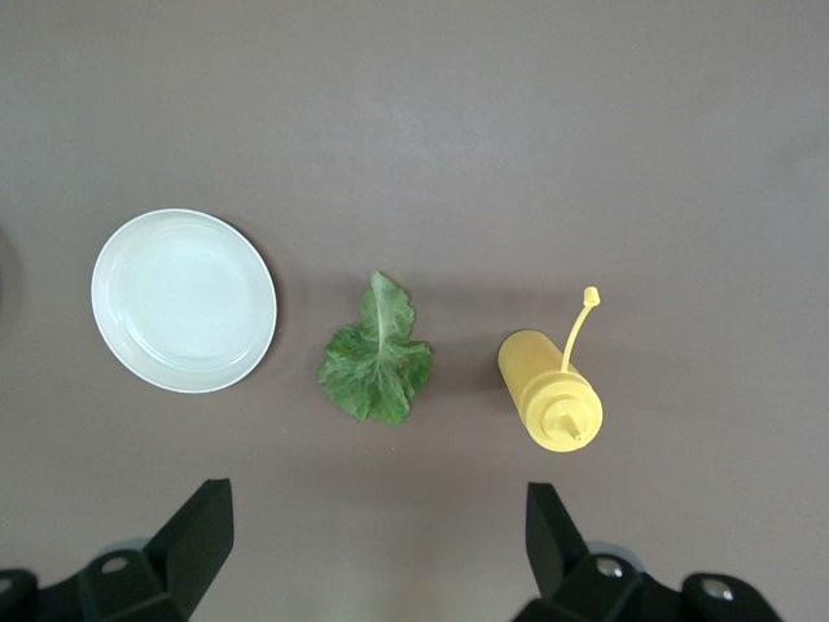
### What's the remaining forward stroke to the yellow squeeze bottle?
Estimated 8.6 inches.

### how much do we shift the wrist sideways to center the fingers on the yellow squeeze bottle
4.8 inches to the right, approximately.

### Could you estimate how far the leaf is from the fingertips of the gripper?
The gap is 15.1 inches.

